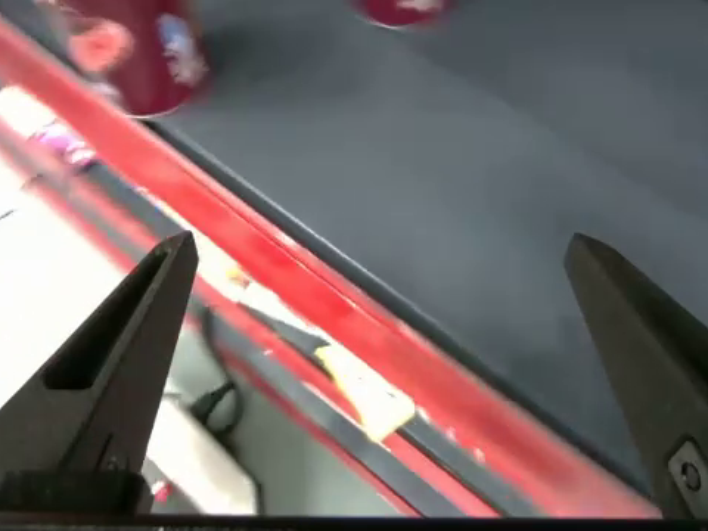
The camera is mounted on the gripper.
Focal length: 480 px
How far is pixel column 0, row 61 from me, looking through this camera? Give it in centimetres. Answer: 30.9 cm
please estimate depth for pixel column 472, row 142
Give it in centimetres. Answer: 26.0 cm
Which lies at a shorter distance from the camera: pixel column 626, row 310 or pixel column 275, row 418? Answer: pixel column 626, row 310
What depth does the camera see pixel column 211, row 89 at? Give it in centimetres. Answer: 26.8 cm
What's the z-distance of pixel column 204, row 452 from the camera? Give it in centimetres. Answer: 91.7 cm
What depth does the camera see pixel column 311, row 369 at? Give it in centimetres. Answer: 62.6 cm
